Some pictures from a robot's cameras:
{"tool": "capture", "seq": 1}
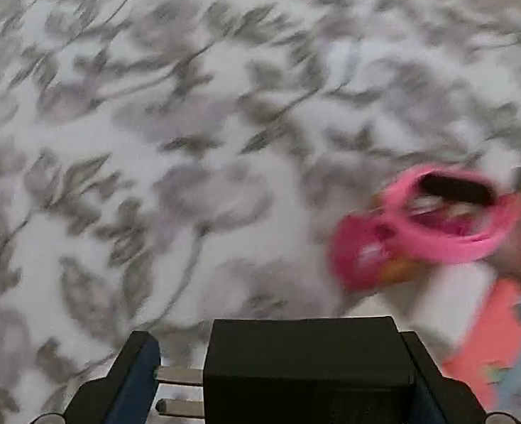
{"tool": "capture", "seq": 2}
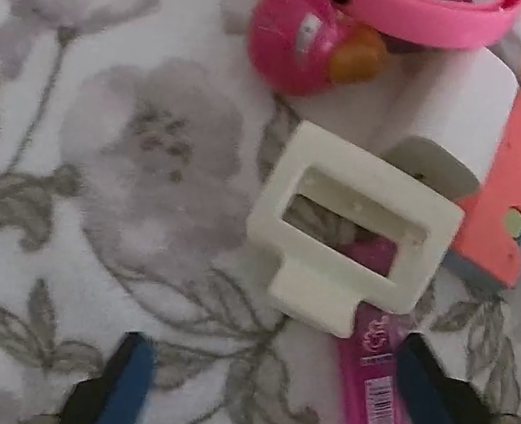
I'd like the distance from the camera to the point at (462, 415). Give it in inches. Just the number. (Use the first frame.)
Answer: 2.8
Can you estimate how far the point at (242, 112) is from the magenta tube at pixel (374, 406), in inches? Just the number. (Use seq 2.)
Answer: 4.0
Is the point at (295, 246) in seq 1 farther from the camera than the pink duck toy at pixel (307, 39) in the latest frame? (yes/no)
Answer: yes
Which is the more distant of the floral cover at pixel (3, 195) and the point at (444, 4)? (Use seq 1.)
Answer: point at (444, 4)
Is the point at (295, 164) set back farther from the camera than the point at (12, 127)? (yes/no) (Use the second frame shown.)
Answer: no
